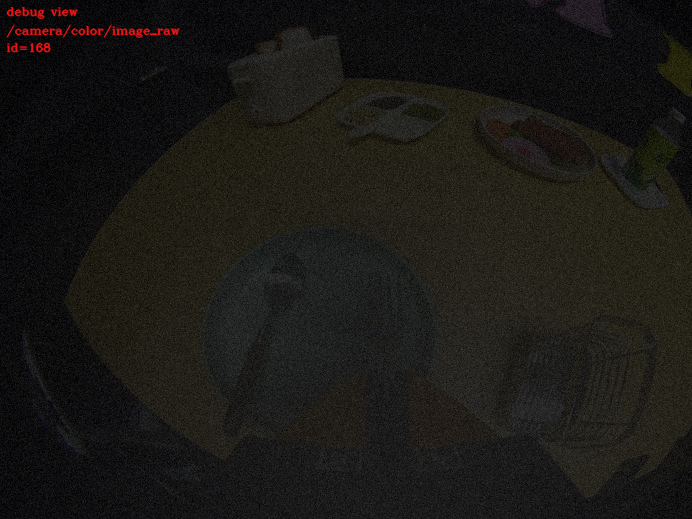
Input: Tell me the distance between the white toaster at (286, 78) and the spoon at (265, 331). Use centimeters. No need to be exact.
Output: 44
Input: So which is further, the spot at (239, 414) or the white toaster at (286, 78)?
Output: white toaster at (286, 78)
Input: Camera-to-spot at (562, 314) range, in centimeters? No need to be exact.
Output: 19
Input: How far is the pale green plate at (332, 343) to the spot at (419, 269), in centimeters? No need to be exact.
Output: 11
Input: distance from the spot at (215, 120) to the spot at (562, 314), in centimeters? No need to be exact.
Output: 76
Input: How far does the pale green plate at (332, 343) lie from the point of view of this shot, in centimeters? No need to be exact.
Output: 22
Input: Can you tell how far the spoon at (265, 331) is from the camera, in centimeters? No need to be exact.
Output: 23
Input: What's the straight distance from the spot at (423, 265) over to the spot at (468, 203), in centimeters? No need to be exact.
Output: 11
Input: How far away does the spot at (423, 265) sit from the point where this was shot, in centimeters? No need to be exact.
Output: 25
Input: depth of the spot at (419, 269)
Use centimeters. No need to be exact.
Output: 25
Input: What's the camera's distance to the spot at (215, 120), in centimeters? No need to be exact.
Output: 53
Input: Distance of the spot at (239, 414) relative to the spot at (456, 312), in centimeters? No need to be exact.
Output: 20
